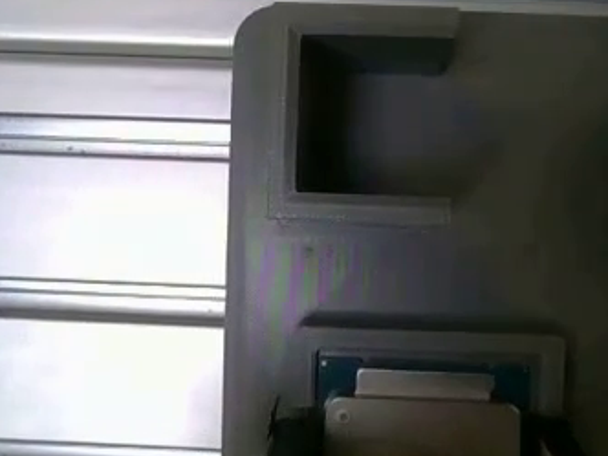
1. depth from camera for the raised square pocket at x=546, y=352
The camera depth at the raised square pocket at x=546, y=352 is 0.159 m.
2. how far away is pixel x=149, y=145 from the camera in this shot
Pixel x=149, y=145 lies at roughly 0.177 m from the camera.
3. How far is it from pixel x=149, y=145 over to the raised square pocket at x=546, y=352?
In the real scene, pixel x=149, y=145 and the raised square pocket at x=546, y=352 are separated by 0.105 m, point to point.
